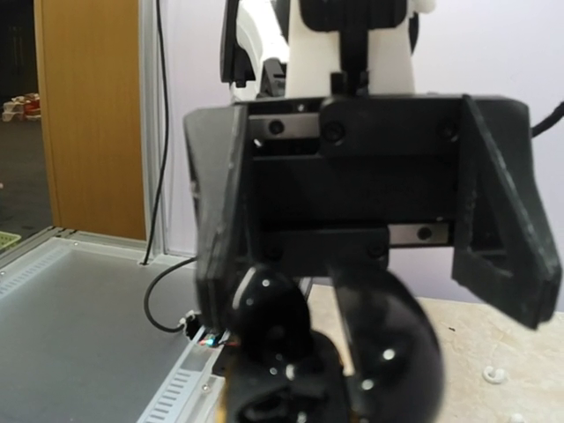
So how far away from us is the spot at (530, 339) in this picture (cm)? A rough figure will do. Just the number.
60
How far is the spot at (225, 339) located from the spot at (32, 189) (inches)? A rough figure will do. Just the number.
122
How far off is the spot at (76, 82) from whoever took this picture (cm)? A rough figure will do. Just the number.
138
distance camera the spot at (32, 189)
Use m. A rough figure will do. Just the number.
3.11
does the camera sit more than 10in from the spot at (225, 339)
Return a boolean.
true
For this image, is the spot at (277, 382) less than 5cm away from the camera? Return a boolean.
false
